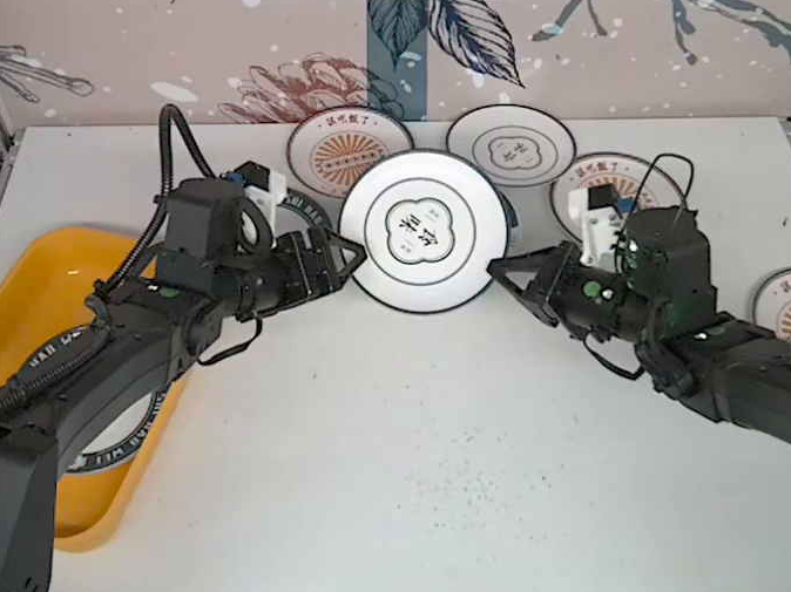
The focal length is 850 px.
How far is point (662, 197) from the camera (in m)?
1.146
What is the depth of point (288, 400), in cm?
96.0
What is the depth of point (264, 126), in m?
1.257
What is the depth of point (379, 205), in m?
0.907
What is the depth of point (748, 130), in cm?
121.9
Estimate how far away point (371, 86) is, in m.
1.222
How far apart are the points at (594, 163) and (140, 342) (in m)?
0.749
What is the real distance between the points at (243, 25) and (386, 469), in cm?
59.9
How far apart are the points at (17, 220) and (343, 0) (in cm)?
52.8
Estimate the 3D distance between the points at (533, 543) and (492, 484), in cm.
6.9
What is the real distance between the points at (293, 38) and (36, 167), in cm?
40.2
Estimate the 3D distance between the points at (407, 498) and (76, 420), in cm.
46.1
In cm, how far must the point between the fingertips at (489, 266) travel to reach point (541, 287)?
10.7
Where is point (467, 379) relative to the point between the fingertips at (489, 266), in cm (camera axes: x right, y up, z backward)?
-1.0, -13.7, -10.5
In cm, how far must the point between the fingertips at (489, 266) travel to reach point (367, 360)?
19.9
